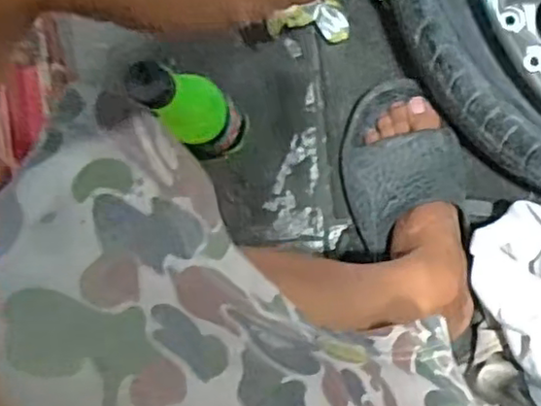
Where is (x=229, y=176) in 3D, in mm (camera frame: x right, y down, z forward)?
(-36, -24, 661)

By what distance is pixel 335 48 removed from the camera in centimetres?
65.4

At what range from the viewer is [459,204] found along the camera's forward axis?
57.5 centimetres

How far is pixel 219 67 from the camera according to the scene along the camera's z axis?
67.7 centimetres

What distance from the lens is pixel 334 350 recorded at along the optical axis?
0.287m

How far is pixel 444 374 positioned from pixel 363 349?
0.059m

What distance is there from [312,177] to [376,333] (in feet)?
1.100

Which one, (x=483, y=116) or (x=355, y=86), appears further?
(x=355, y=86)

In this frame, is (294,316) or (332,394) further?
(294,316)

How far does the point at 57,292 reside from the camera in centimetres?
21.0

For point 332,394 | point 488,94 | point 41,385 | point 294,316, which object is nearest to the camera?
point 41,385

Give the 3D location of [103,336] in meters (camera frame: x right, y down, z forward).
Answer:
(-0.051, 0.043, 0.209)

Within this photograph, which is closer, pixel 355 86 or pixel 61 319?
pixel 61 319

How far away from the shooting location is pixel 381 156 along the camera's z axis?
0.589m

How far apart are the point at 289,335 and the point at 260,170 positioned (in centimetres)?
40.2

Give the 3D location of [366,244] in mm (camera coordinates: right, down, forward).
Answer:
(94, 41, 603)

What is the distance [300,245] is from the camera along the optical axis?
2.163ft

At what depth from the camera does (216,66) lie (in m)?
0.678

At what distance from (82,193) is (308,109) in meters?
0.456

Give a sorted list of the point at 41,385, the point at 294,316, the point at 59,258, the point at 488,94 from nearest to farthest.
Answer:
the point at 41,385 → the point at 59,258 → the point at 294,316 → the point at 488,94

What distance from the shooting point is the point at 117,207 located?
0.757 ft

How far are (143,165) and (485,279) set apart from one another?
14.73 inches

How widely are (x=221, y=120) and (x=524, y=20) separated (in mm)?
266
